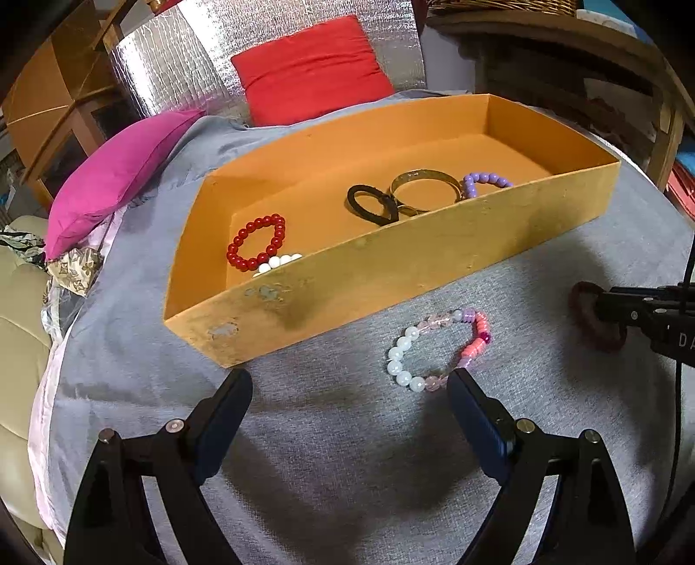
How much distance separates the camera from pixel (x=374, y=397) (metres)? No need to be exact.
~0.13 metres
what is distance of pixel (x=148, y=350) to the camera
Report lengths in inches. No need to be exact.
~8 inches
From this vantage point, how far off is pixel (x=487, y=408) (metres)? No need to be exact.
~0.08 metres
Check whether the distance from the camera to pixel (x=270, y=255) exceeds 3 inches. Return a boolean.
true
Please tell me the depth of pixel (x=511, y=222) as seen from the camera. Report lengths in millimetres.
~132 millimetres
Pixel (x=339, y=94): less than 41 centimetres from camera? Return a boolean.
false
